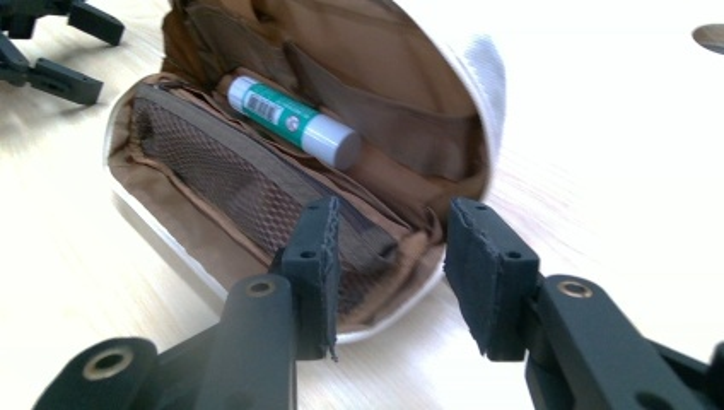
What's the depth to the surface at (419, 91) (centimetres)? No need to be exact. Maybe 15 centimetres.
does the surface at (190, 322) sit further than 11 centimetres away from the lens yes
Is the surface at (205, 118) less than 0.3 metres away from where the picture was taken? yes
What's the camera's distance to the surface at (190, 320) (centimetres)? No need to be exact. The depth is 18 centimetres.
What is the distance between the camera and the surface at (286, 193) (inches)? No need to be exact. About 6 inches.
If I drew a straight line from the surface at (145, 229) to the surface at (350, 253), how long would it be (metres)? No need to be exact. Around 0.14 metres.
